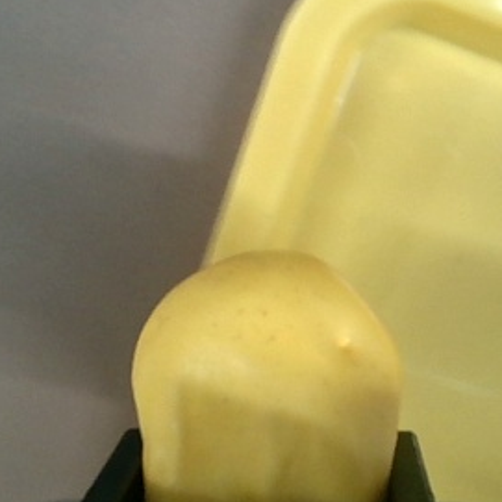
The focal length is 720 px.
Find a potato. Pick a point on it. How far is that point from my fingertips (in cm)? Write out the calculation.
Where the fingertips would meet: pixel (269, 499), depth ~ 16.4 cm
Potato: pixel (267, 452), depth ~ 13.0 cm
Ahead = object depth - fingertip depth = 13.0 - 16.4 = -3.4 cm
Right of the fingertips ~ 0.2 cm
Down from the fingertips ~ -2.2 cm
Total distance = sqrt(ahead**2 + right**2 + down**2) = sqrt((-3.4)**2 + 0.2**2 + (-2.2)**2) = 4.1 cm
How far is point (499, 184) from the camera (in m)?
0.220
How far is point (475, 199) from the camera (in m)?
0.221
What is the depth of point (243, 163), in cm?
21.0
